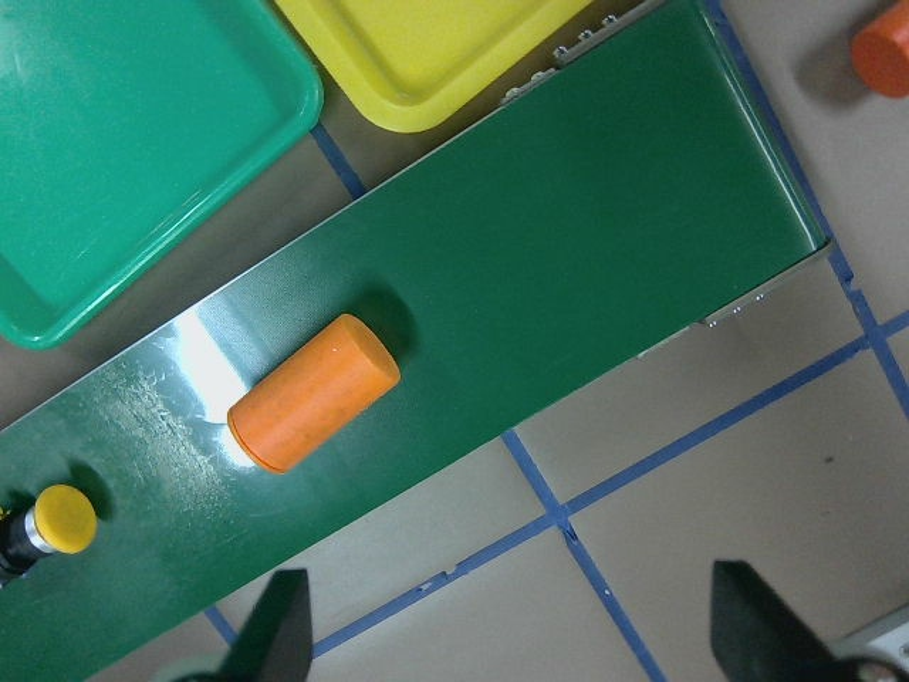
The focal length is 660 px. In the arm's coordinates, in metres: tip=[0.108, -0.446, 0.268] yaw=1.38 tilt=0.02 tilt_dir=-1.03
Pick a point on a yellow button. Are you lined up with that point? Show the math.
Yellow button: pixel (64, 512)
Where the gripper would land: (486, 398)
Offset right in the picture: about -0.235 m
Offset up in the picture: about -0.056 m
Picture right, in the arm's axes = (cos(yaw), sin(yaw)) = (cos(1.38), sin(1.38)) = (0.190, 0.982)
Picture up, in the arm's axes = (-sin(yaw), cos(yaw)) = (-0.982, 0.190)
Move = offset right * picture right + offset up * picture up = -0.235 * (0.190, 0.982) + (-0.056) * (-0.982, 0.190) = (0.010, -0.241) m
Goal = tip + move = (0.108, -0.446) + (0.010, -0.241) = (0.118, -0.687) m
Distance to move = sqrt(0.010^2 + (-0.241)^2) = 0.241 m
Lined up (within 0.02 m)? 0.241 >= 0.02, so no
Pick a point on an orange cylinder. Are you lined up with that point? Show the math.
Orange cylinder: pixel (343, 370)
Where the gripper would land: (486, 398)
Offset right in the picture: about -0.074 m
Offset up in the picture: about 0.022 m
Picture right, in the arm's axes = (cos(yaw), sin(yaw)) = (cos(1.38), sin(1.38)) = (0.190, 0.982)
Picture up, in the arm's axes = (-sin(yaw), cos(yaw)) = (-0.982, 0.190)
Move = offset right * picture right + offset up * picture up = -0.074 * (0.190, 0.982) + 0.022 * (-0.982, 0.190) = (-0.036, -0.068) m
Goal = tip + move = (0.108, -0.446) + (-0.036, -0.068) = (0.072, -0.514) m
Distance to move = sqrt((-0.036)^2 + (-0.068)^2) = 0.077 m
Lined up (within 0.02 m)? 0.077 >= 0.02, so no
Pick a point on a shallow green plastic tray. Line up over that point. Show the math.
Shallow green plastic tray: pixel (144, 110)
Where the gripper would land: (486, 398)
Offset right in the picture: about -0.202 m
Offset up in the picture: about 0.172 m
Picture right, in the arm's axes = (cos(yaw), sin(yaw)) = (cos(1.38), sin(1.38)) = (0.190, 0.982)
Picture up, in the arm's axes = (-sin(yaw), cos(yaw)) = (-0.982, 0.190)
Move = offset right * picture right + offset up * picture up = -0.202 * (0.190, 0.982) + 0.172 * (-0.982, 0.190) = (-0.207, -0.166) m
Goal = tip + move = (0.108, -0.446) + (-0.207, -0.166) = (-0.099, -0.612) m
Distance to move = sqrt((-0.207)^2 + (-0.166)^2) = 0.265 m
Lined up before the move (within 0.02 m)? 0.265 >= 0.02, so no
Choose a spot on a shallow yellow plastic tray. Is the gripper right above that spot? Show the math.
Shallow yellow plastic tray: pixel (408, 60)
Where the gripper would land: (486, 398)
Offset right in the picture: about -0.041 m
Offset up in the picture: about 0.195 m
Picture right, in the arm's axes = (cos(yaw), sin(yaw)) = (cos(1.38), sin(1.38)) = (0.190, 0.982)
Picture up, in the arm's axes = (-sin(yaw), cos(yaw)) = (-0.982, 0.190)
Move = offset right * picture right + offset up * picture up = -0.041 * (0.190, 0.982) + 0.195 * (-0.982, 0.190) = (-0.199, -0.003) m
Goal = tip + move = (0.108, -0.446) + (-0.199, -0.003) = (-0.091, -0.449) m
Distance to move = sqrt((-0.199)^2 + (-0.003)^2) = 0.199 m
Lined up (within 0.02 m)? 0.199 >= 0.02, so no
